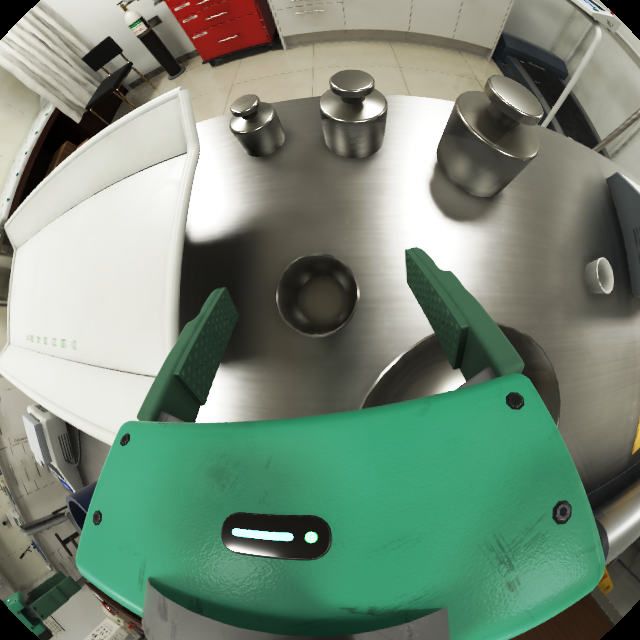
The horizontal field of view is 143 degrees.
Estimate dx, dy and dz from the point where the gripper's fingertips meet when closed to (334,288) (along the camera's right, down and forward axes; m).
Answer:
(0.016, -0.009, 0.095)

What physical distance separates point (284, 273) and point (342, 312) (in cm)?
6.7

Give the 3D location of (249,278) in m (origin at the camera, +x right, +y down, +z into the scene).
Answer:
(-0.072, -0.043, 0.254)

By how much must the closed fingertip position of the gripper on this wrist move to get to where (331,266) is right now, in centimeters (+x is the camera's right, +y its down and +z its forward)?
(1.2, -2.5, 7.2)

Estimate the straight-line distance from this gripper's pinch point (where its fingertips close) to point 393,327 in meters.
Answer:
0.118

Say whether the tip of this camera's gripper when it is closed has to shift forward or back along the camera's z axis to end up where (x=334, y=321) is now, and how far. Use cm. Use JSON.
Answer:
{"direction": "forward", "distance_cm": 9.2}

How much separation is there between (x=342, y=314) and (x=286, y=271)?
0.219 ft

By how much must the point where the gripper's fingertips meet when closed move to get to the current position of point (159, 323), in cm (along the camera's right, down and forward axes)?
(-12.3, 2.4, 2.8)

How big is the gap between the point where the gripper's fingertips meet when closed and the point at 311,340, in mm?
107

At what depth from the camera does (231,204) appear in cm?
26.0

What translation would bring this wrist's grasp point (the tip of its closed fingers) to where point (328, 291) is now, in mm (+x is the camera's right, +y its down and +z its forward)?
(11, -6, 96)

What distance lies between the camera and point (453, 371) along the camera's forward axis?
222 mm

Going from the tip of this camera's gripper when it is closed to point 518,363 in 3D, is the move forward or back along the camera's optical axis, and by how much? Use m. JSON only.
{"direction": "back", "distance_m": 0.088}

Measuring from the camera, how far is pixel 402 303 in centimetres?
23.4

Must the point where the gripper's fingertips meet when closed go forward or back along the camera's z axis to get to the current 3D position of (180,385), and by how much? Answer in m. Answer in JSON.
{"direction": "back", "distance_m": 0.052}

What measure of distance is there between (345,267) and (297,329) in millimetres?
62

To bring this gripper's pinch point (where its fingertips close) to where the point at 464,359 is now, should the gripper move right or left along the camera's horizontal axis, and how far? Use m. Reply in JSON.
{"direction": "right", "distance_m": 0.056}

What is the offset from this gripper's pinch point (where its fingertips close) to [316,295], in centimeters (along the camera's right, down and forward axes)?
(-0.1, -0.2, 9.7)

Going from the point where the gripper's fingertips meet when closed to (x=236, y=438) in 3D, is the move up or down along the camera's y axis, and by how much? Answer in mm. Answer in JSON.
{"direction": "down", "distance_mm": 46}

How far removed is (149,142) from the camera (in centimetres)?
16.5
